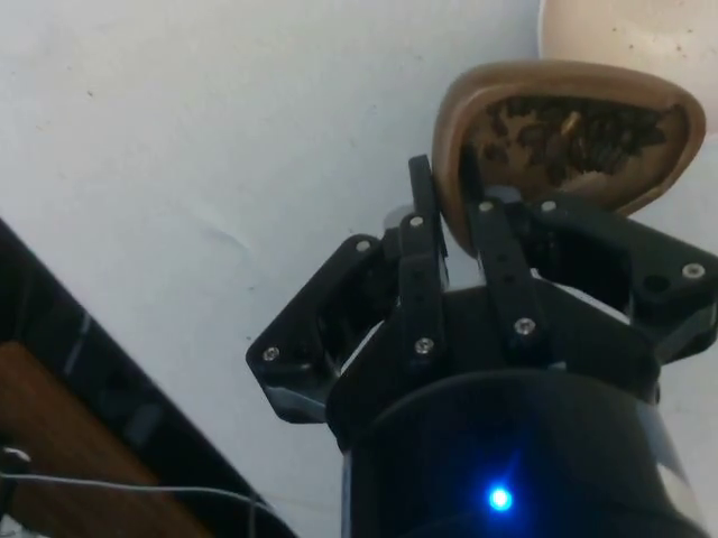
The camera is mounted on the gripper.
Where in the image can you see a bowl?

x=628, y=27

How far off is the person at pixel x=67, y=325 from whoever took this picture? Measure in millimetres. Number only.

Not in the image.

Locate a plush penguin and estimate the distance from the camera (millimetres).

Not in this picture.

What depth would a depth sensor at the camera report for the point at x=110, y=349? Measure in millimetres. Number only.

722

